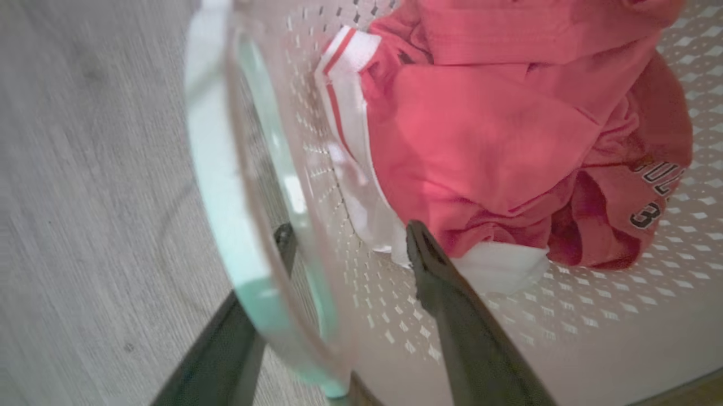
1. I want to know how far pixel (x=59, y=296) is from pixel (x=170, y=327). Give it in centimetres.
11.5cm.
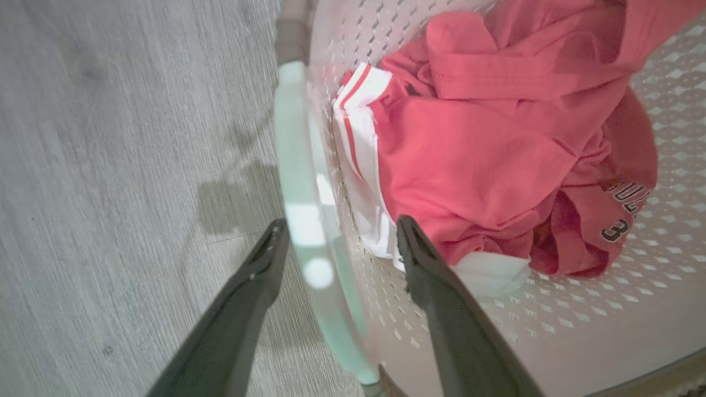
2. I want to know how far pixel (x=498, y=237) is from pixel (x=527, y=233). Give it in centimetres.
2.4cm.
